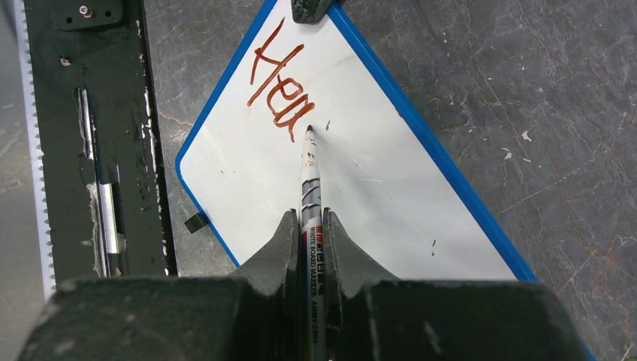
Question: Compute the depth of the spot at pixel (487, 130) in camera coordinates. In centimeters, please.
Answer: 30.5 cm.

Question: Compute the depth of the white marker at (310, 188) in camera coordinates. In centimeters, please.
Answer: 14.8 cm.

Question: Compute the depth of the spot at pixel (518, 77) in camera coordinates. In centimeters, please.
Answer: 30.5 cm.

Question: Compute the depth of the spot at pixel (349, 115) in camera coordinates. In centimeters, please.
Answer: 16.7 cm.

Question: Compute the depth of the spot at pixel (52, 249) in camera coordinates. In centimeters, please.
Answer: 31.9 cm.

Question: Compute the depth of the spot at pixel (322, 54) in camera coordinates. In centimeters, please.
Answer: 16.4 cm.

